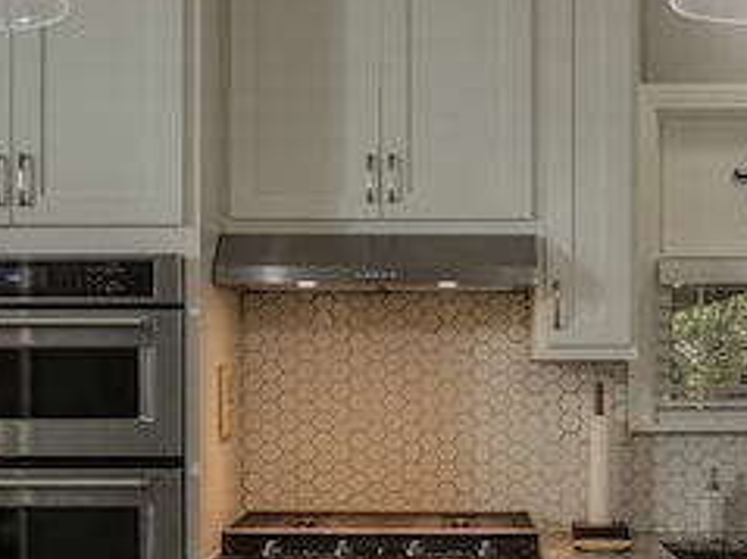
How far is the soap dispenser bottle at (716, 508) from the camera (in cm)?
347.3
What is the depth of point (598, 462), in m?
3.318
